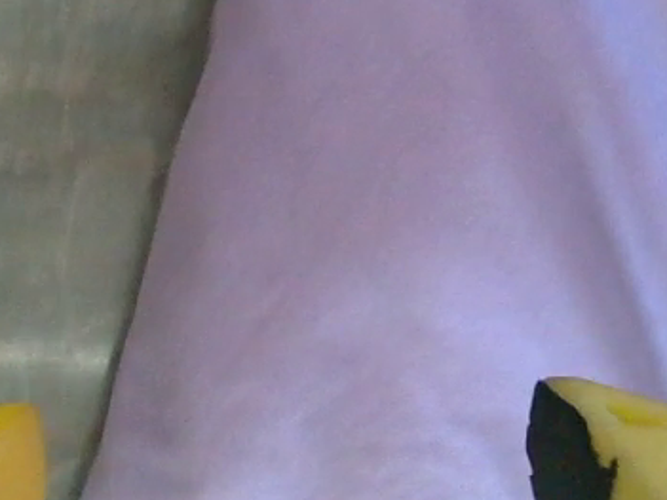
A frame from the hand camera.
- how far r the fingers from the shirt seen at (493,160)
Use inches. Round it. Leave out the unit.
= 5
